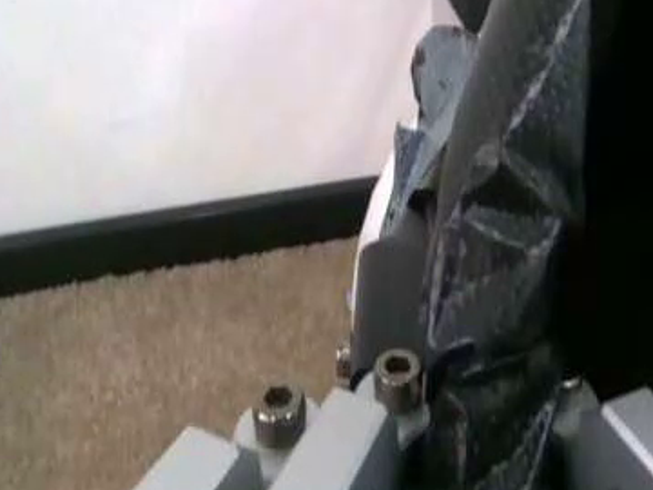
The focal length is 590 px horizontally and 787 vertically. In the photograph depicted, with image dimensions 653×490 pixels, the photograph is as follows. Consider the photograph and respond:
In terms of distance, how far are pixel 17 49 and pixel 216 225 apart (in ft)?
0.62

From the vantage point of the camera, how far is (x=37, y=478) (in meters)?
0.46

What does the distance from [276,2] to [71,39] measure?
0.441ft

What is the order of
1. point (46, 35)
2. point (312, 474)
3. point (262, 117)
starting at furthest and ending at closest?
point (262, 117), point (46, 35), point (312, 474)

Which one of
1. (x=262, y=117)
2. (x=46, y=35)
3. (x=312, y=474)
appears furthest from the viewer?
(x=262, y=117)

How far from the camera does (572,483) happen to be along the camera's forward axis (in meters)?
0.09

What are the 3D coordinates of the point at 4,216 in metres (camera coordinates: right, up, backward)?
(-0.253, 0.017, -0.493)

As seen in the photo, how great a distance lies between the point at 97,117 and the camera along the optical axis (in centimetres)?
44.3

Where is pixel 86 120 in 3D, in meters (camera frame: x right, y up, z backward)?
(-0.172, 0.068, -0.444)

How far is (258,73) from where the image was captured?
44.3cm

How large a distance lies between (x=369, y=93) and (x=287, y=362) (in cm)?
18.1

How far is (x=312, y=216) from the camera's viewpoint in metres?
0.54

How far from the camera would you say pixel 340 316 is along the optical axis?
0.52m

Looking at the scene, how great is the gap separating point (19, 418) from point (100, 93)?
0.21 meters

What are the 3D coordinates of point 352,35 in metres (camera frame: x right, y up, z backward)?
(0.021, 0.117, -0.437)

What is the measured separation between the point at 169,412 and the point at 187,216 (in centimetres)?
12.4

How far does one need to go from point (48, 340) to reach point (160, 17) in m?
0.24

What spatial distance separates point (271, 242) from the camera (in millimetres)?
553

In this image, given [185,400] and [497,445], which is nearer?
[497,445]

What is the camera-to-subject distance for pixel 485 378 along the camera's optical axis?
0.300 feet

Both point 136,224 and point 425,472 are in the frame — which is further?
point 136,224

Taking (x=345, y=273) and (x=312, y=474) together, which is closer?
(x=312, y=474)

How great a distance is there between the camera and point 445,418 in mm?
93
